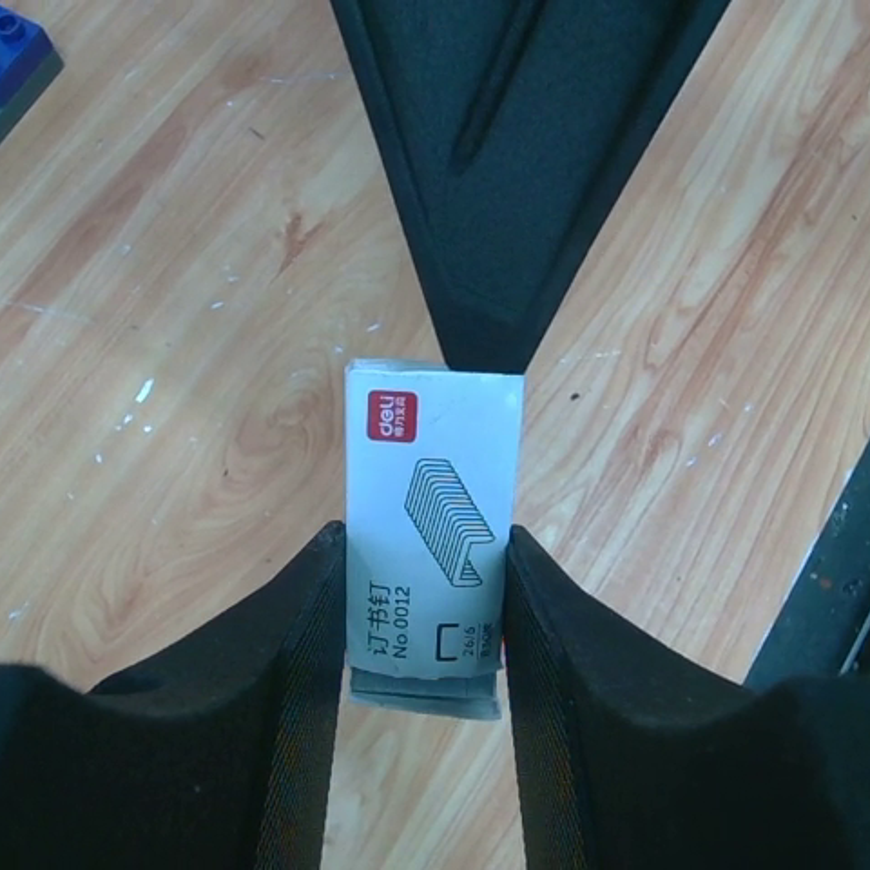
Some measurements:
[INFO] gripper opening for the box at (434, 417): 1in
